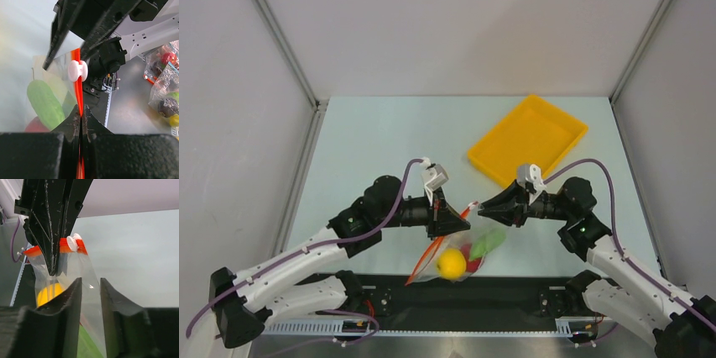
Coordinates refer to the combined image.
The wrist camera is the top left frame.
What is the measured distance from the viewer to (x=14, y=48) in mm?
419

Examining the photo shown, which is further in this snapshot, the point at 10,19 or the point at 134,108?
the point at 134,108

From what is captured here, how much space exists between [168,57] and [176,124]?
1.072 ft

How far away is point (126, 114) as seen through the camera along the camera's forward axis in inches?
21.45

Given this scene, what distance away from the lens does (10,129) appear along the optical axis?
32.7cm

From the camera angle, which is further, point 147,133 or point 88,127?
point 147,133

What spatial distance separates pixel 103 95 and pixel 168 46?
48.8 centimetres

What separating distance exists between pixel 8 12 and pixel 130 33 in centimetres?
55.1

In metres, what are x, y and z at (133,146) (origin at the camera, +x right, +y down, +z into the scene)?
(0.010, 0.013, 0.033)

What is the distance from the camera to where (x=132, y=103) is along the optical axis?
0.58 meters

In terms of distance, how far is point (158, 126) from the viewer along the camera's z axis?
0.61m

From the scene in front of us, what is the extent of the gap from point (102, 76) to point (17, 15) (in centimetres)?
34.9

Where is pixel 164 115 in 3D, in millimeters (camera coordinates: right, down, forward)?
(316, 111, 626)

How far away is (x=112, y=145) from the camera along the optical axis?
0.107 ft

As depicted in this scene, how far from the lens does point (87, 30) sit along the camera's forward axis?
0.16m

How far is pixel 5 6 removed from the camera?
0.46 meters

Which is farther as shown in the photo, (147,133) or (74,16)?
(147,133)

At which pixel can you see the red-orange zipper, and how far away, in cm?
[78,87], 11.8 cm
